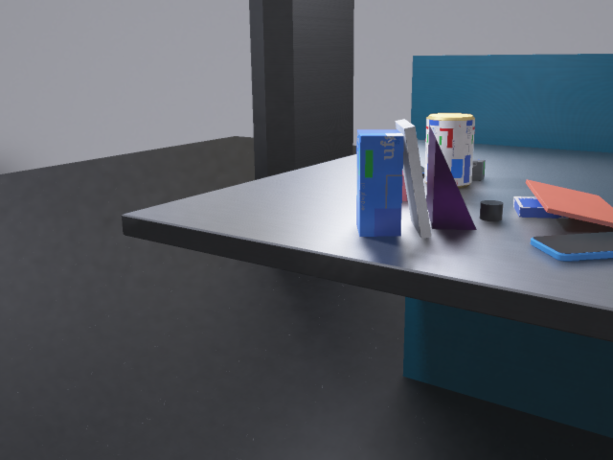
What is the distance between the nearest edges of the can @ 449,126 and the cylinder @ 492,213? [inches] 6.8
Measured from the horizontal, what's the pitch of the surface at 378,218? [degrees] 90
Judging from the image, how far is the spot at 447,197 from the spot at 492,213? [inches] 3.1
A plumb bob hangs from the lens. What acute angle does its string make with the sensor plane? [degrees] 15
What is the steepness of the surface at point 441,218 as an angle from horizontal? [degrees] 90
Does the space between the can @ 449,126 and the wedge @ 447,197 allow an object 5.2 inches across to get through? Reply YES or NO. NO
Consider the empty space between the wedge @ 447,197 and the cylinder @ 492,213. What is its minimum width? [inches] 0.4
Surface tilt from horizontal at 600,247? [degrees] 1
